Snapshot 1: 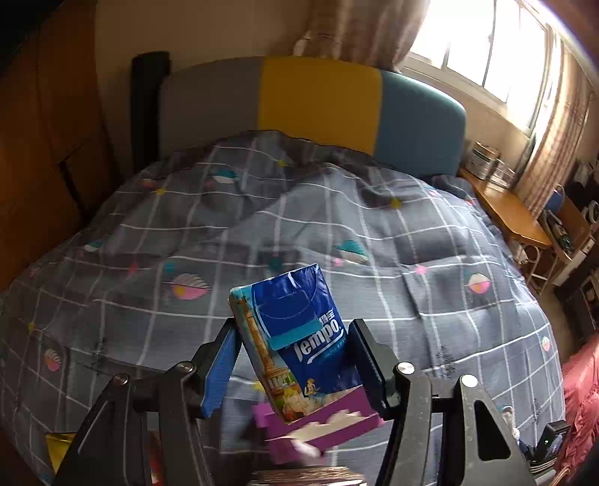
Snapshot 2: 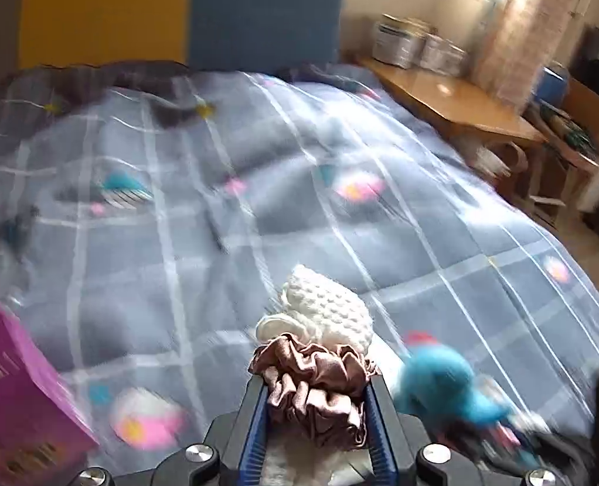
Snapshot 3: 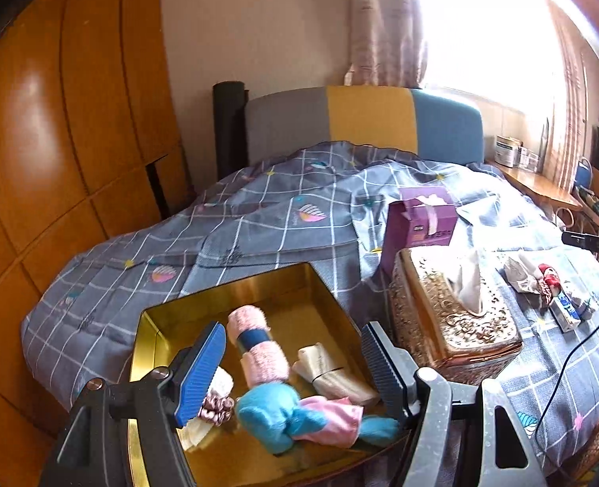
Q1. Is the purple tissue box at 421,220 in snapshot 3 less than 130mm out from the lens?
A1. No

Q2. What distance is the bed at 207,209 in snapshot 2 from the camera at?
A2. 442mm, roughly.

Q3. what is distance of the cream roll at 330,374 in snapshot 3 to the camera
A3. About 232mm.

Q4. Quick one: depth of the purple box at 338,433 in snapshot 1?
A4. That's 143mm.

